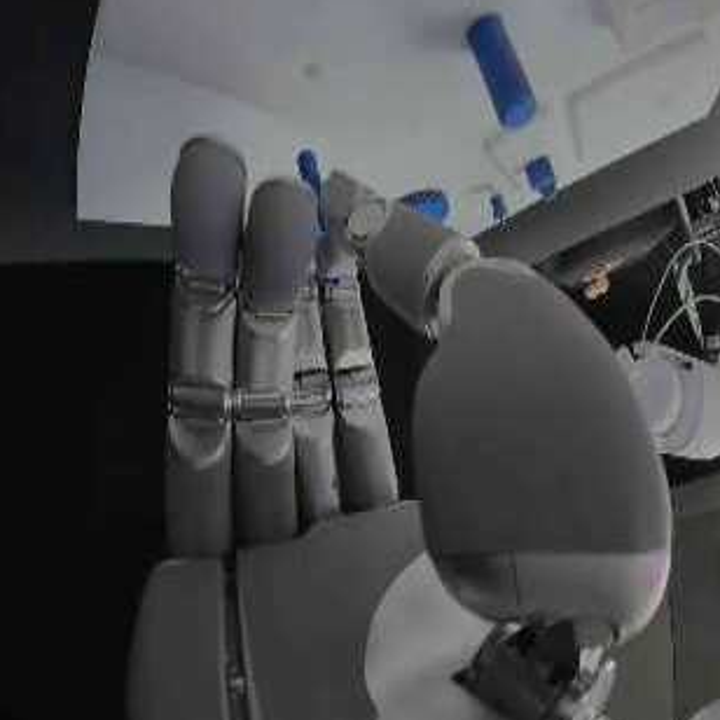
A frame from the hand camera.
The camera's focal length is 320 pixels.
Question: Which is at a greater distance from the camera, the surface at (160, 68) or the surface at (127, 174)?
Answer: surface at (127, 174)

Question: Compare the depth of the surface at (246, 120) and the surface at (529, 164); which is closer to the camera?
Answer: surface at (246, 120)

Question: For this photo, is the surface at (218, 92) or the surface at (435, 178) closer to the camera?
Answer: surface at (218, 92)

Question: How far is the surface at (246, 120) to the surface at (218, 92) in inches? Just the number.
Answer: 0.8

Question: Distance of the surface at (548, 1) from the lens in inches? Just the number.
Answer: 3.3

